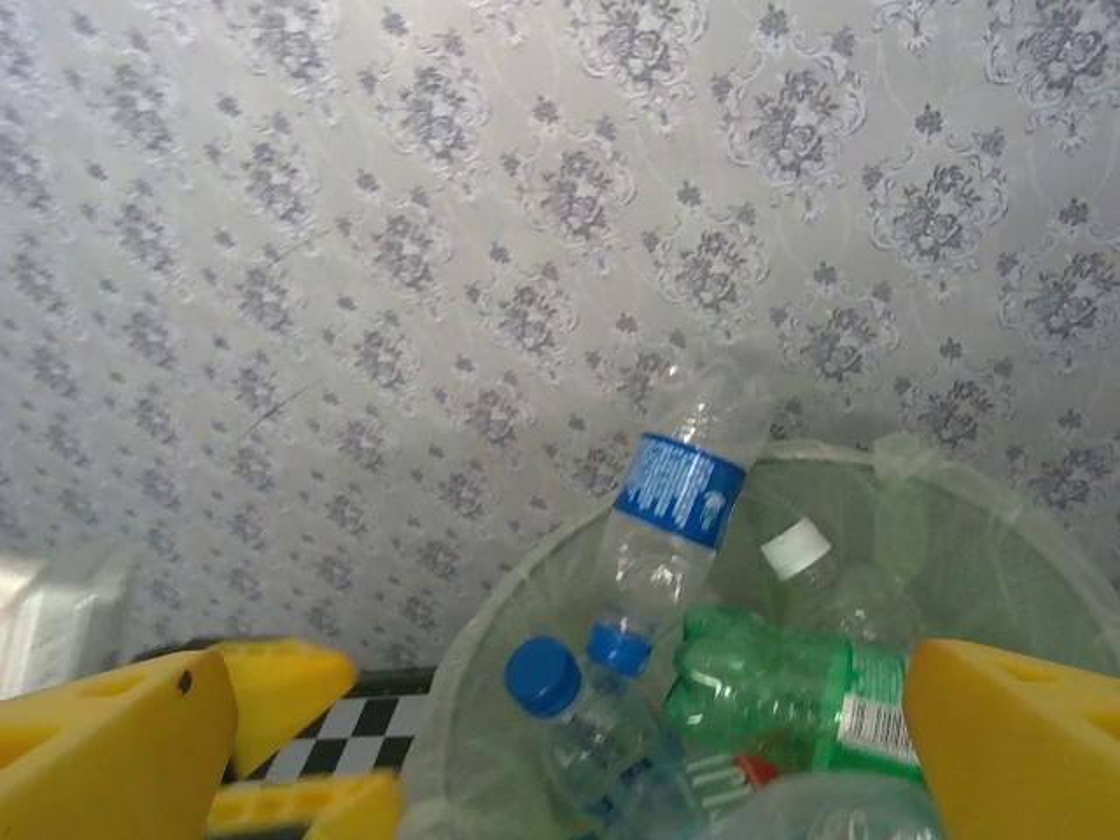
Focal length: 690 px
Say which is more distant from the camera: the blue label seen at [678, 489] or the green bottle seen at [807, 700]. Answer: The blue label
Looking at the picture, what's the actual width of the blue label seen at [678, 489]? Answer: About 5.0cm
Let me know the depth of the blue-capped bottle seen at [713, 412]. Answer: About 32.2cm
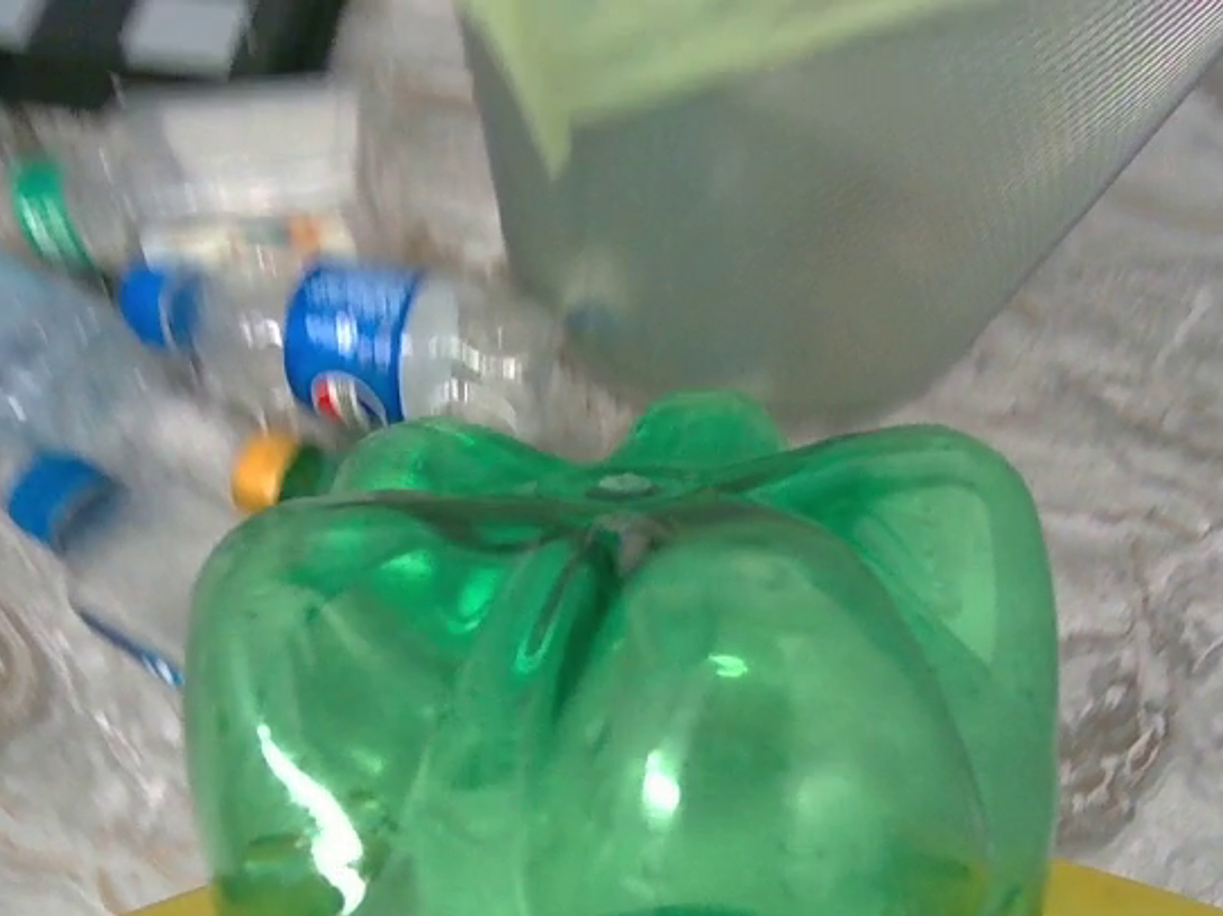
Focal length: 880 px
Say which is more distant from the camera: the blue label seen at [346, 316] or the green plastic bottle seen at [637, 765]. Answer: The blue label
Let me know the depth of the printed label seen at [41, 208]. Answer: About 31.8cm
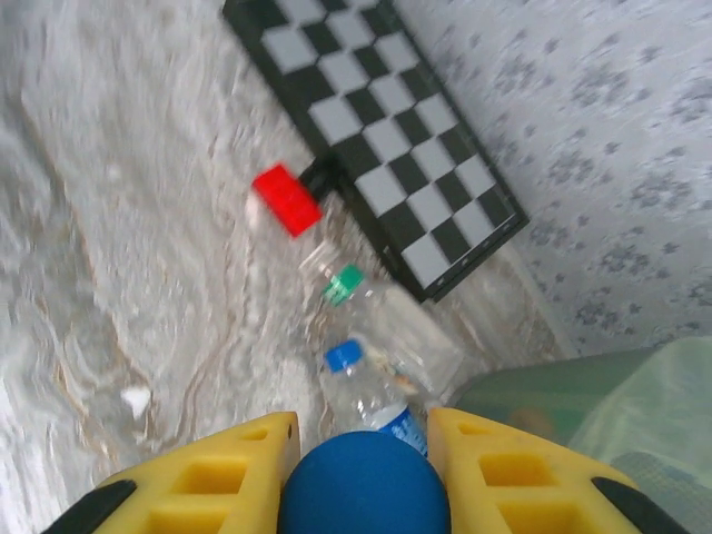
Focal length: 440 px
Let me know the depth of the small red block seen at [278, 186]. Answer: About 38.8cm
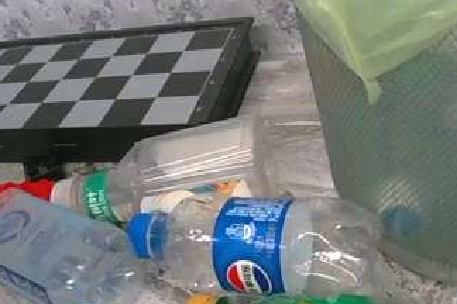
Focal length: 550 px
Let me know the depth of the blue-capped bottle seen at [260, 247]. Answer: About 30.1cm
